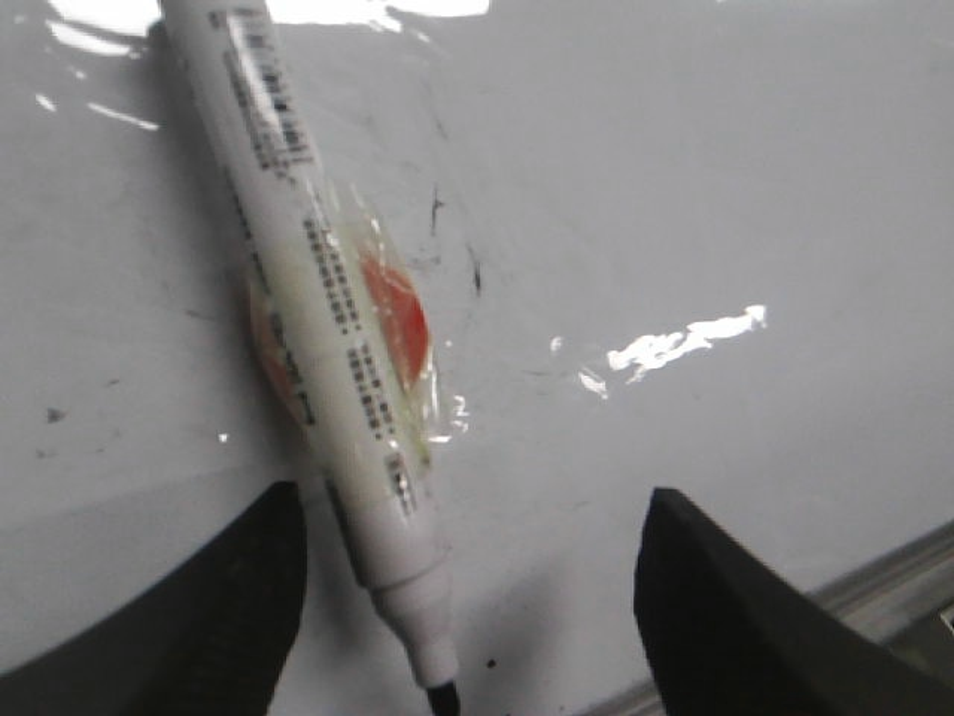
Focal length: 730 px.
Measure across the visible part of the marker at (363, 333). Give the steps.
Real size ≈ 3.1 cm
Edges: (268, 374), (419, 311)
Apparent size = √((419 - 268)² + (374 - 311)²) = 164 px
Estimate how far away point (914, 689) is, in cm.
6.7
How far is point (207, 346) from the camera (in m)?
0.129
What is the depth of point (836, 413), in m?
0.195
